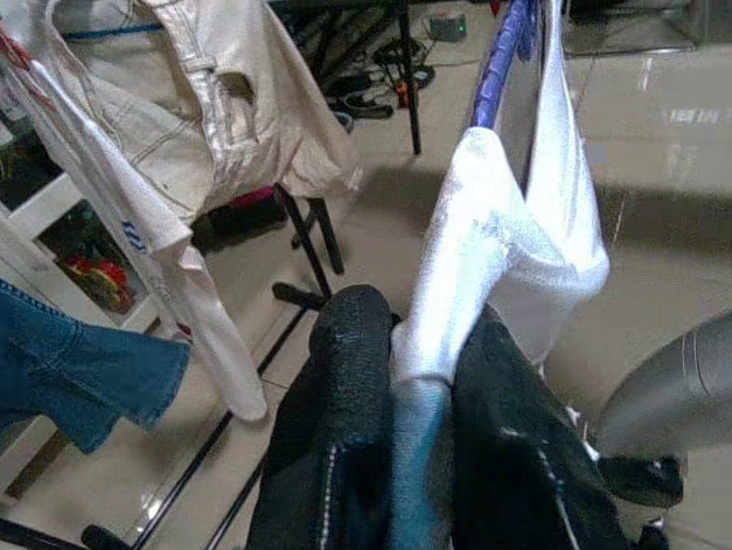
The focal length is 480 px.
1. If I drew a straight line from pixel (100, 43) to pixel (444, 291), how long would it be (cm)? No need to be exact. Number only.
75
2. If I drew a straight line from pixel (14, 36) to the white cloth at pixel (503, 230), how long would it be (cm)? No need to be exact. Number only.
74
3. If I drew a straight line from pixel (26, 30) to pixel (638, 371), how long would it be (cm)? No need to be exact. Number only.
81
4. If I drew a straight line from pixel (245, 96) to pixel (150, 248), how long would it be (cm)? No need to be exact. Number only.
31
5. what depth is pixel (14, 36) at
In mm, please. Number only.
581
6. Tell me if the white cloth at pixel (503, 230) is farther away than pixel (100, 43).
No
